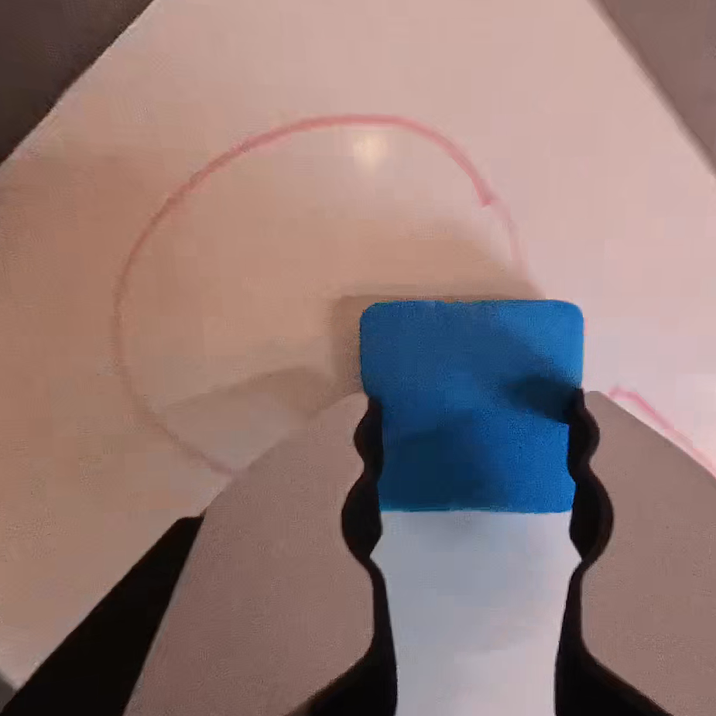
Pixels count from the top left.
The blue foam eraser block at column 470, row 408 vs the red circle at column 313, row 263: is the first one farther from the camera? no
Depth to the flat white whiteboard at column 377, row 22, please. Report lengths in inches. 6.4
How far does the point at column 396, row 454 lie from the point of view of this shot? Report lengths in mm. 141
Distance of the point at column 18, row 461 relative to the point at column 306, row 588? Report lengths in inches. 5.3
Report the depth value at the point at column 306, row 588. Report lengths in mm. 80
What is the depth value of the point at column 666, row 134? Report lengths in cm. 14.9
